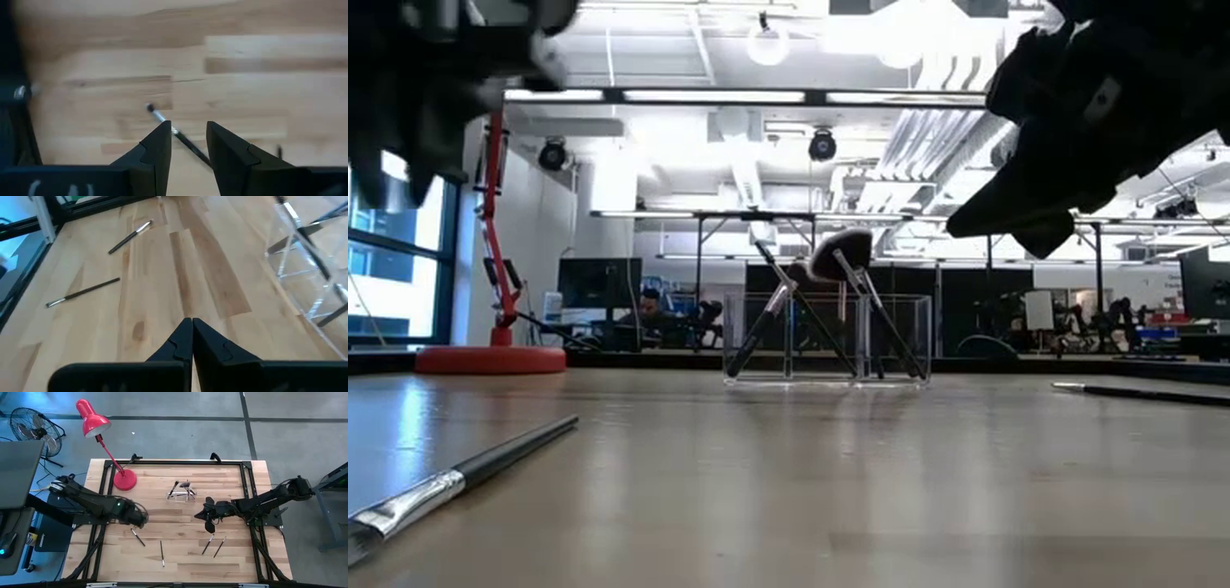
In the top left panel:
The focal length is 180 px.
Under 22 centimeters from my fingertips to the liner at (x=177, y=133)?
yes
